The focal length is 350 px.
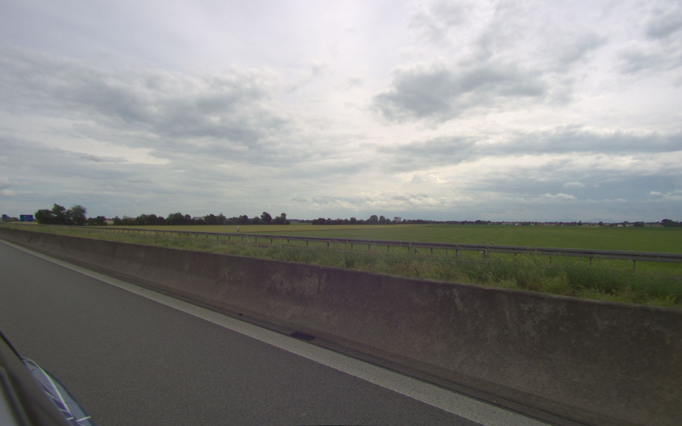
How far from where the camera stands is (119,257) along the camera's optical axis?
9.70 metres

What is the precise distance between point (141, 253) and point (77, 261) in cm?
499

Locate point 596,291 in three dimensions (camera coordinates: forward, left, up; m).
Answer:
(3.17, -2.33, -0.70)

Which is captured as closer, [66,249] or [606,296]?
[606,296]

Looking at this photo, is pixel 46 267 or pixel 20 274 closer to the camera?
pixel 20 274

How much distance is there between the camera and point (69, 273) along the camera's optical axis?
9.69m

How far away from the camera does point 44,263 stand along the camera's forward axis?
1212cm

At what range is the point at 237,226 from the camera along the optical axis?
29.6 metres

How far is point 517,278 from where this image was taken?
12.6 ft

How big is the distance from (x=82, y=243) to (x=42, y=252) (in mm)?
5959

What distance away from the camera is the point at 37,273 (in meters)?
9.90

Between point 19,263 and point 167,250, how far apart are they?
28.4ft

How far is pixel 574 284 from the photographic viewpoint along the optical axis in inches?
131

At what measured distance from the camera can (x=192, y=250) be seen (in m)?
8.10

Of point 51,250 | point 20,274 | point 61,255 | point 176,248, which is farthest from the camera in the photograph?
point 51,250

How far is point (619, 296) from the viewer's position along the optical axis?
9.49 feet

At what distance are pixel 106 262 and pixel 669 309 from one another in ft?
38.4

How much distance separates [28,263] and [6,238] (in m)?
19.7

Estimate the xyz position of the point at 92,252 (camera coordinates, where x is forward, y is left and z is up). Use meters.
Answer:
(11.42, 7.85, -1.29)

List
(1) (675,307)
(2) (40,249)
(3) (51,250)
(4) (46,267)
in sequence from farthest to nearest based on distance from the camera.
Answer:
(2) (40,249)
(3) (51,250)
(4) (46,267)
(1) (675,307)

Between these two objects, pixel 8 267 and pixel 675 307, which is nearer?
pixel 675 307

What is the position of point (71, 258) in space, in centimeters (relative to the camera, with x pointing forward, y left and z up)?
(1252, 932, -159)

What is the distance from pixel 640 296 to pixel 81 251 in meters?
14.7
